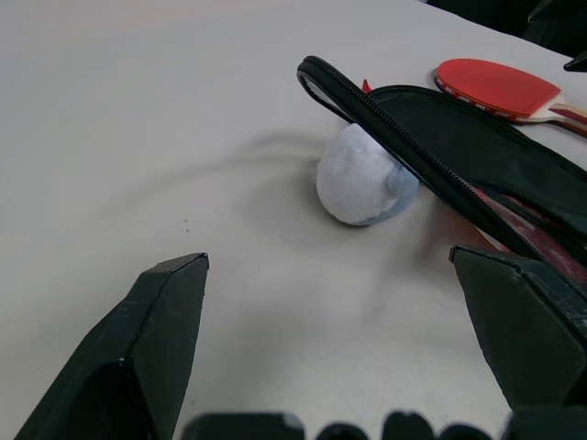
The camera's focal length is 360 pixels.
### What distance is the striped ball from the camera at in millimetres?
Striped ball not found

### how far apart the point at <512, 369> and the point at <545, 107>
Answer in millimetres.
395 millimetres

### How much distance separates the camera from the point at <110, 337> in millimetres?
62 millimetres

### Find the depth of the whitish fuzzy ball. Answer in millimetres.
186 millimetres

